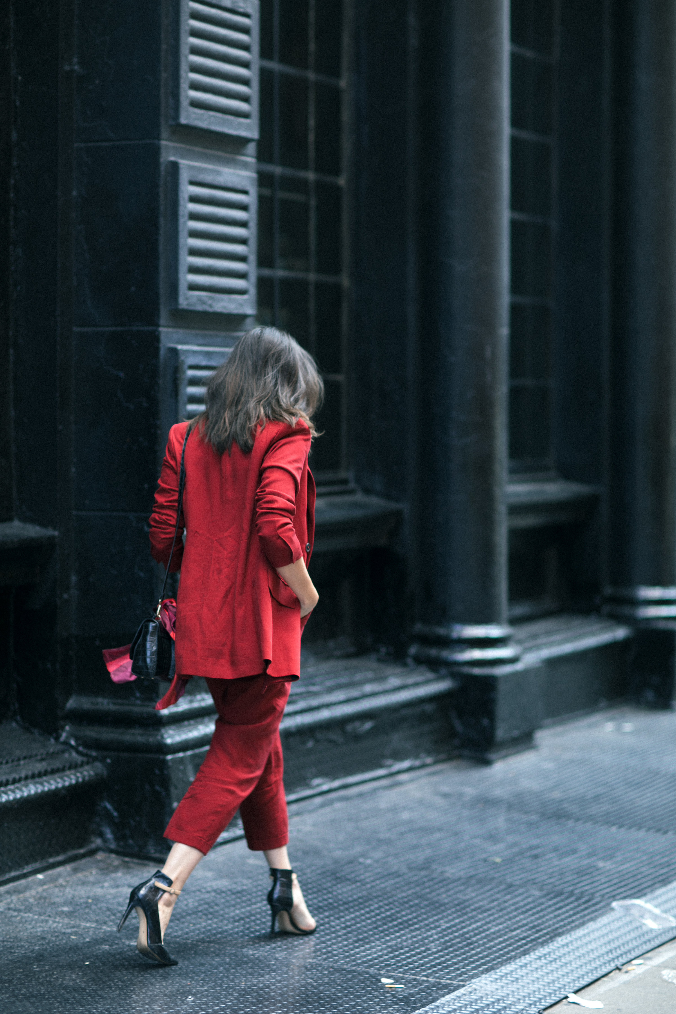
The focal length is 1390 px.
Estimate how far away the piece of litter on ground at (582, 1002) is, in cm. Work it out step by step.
Edge pixels: (566, 996), (603, 1007)
Physical size ≈ 10.8 cm
Size in the image = √((603 − 566)² + (1007 − 996)²) = 39 px
Depth = focal length × physical size / size in the image = 1390 × 10.8 / 39 = 384.9 cm
